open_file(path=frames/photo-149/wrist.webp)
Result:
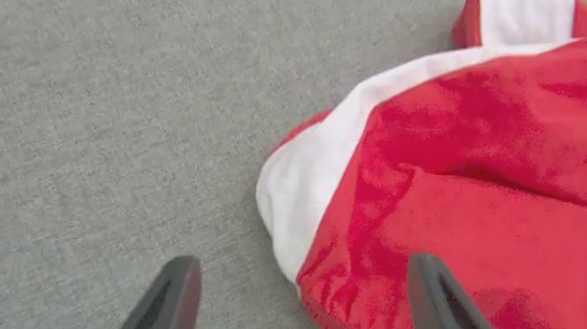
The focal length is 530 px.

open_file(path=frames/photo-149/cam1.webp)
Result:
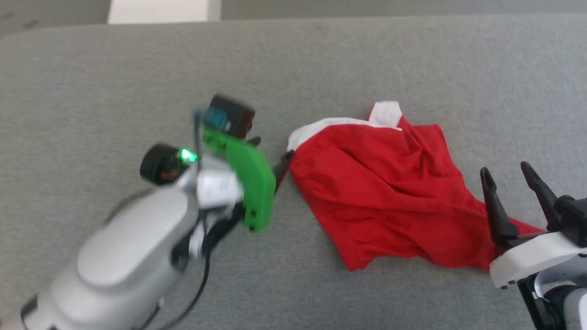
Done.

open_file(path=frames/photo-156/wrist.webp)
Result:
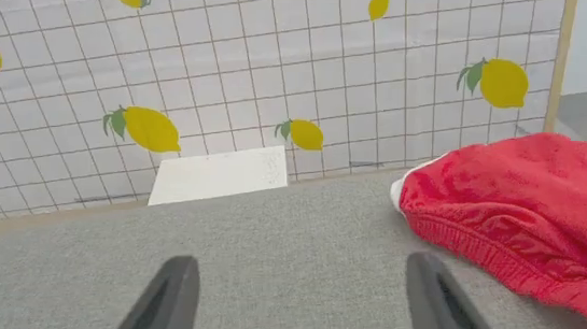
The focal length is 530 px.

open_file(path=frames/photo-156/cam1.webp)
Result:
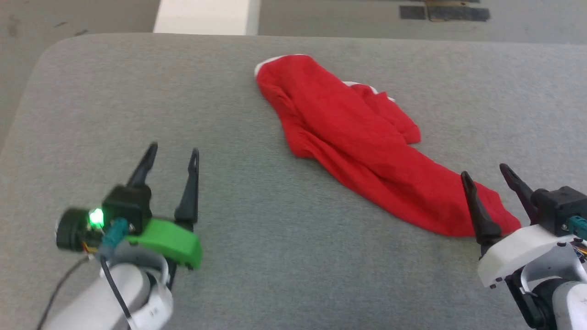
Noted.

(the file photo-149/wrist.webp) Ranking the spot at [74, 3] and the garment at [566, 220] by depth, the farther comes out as the spot at [74, 3].
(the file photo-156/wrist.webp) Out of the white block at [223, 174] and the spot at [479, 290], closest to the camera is the spot at [479, 290].
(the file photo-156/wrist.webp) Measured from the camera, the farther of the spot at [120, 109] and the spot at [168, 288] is the spot at [120, 109].
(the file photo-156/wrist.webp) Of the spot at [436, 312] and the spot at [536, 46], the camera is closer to the spot at [436, 312].
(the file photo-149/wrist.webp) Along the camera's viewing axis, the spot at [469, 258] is 17.8 cm out.
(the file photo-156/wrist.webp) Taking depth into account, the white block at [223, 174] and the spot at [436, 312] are 77.2 cm apart.
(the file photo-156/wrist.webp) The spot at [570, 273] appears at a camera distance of 25.2 cm.
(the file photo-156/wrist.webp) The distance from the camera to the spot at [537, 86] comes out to 89.1 cm.
